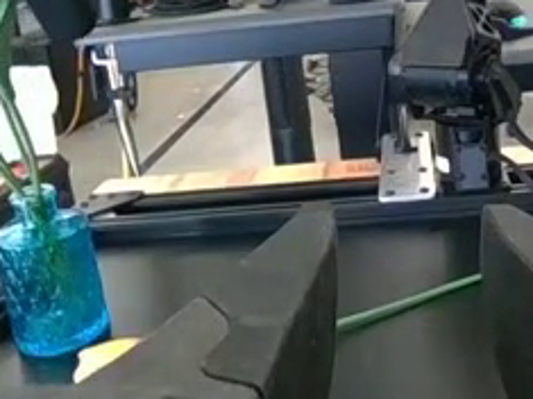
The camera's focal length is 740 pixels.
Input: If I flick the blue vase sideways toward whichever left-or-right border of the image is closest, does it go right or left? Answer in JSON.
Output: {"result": "left"}
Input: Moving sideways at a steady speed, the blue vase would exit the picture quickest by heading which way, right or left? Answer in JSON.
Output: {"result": "left"}
